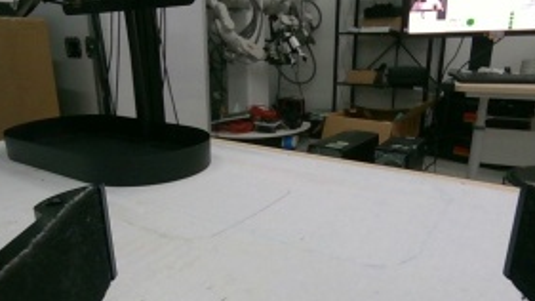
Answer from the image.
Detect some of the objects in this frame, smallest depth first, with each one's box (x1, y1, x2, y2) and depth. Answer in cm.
black stand: [468, 36, 495, 70]; 163.1 cm
cardboard box: [322, 101, 434, 143]; 268.7 cm
cardboard box: [360, 17, 402, 32]; 305.8 cm
cardboard box: [345, 70, 377, 86]; 324.8 cm

